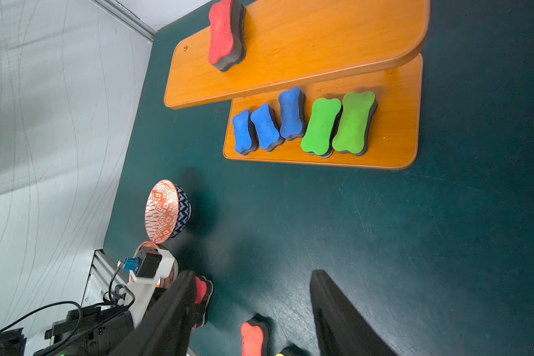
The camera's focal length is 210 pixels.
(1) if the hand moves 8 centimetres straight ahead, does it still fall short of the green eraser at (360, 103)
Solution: yes
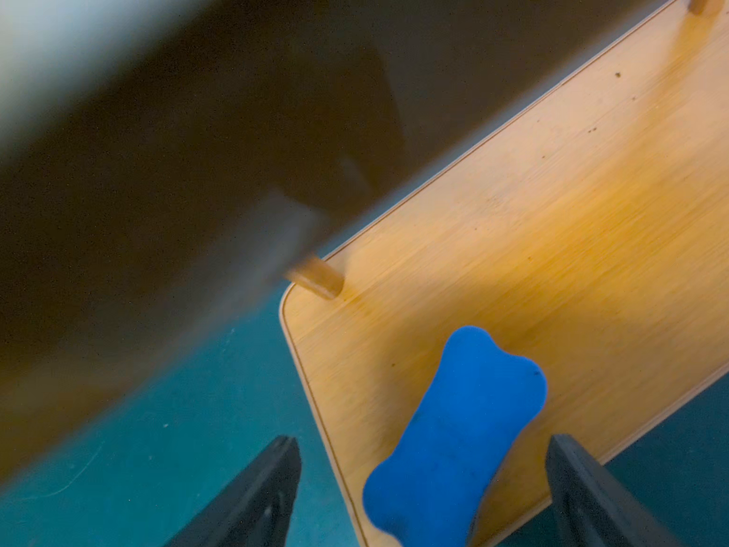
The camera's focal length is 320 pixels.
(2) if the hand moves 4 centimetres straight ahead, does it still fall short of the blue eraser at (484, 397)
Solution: no
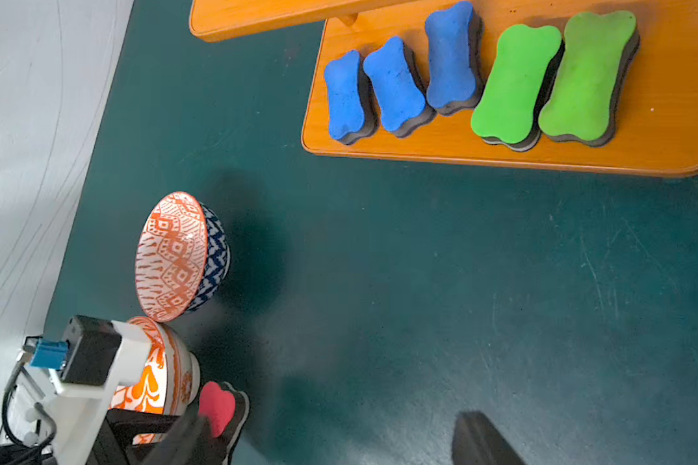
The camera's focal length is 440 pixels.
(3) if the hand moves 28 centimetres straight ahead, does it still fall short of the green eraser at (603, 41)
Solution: no
